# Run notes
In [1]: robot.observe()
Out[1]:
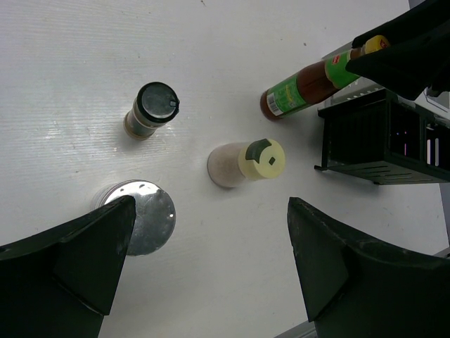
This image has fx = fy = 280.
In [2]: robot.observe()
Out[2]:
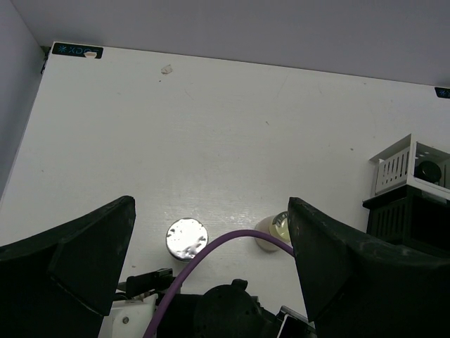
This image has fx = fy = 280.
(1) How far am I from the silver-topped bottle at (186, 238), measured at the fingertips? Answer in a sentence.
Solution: From the fingertips, the distance to the silver-topped bottle at (186, 238) comes to 24.2 cm.
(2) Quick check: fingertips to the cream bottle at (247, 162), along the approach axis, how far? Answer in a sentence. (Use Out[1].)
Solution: The approach depth from the fingertips to the cream bottle at (247, 162) is about 12.8 cm.
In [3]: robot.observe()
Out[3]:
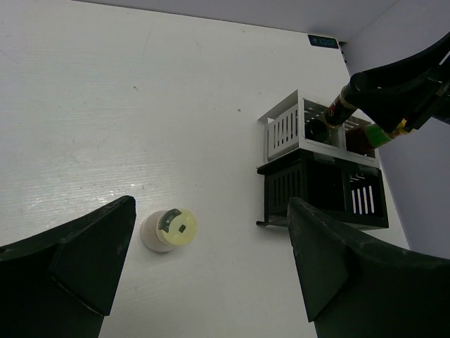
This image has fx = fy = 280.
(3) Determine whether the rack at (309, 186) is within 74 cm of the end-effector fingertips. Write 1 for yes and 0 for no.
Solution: 1
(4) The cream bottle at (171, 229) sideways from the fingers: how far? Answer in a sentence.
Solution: Compared with the fingertips, the cream bottle at (171, 229) sits off to the side by 5.5 cm left.
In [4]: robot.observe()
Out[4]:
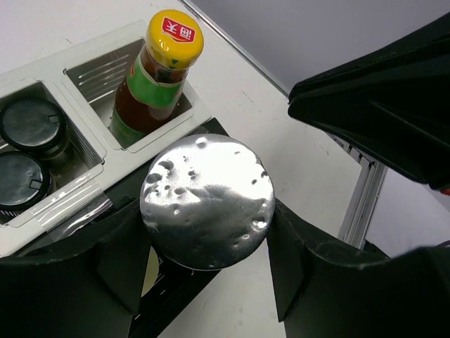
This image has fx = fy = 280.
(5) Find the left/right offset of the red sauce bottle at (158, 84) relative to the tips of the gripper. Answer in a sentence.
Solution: I need to move sideways to line up with the red sauce bottle at (158, 84), and the move is 3.6 cm left.
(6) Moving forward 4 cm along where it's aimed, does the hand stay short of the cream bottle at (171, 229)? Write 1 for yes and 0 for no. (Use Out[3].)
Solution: 1
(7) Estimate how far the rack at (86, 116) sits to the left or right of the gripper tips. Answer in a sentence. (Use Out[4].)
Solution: For the fingers to line up with the rack at (86, 116), the hand should shift 9.7 cm left.
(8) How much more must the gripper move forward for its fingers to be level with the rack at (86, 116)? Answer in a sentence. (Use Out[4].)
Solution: Along where the gripper points, the separation between its tips and the rack at (86, 116) is 8.2 cm.
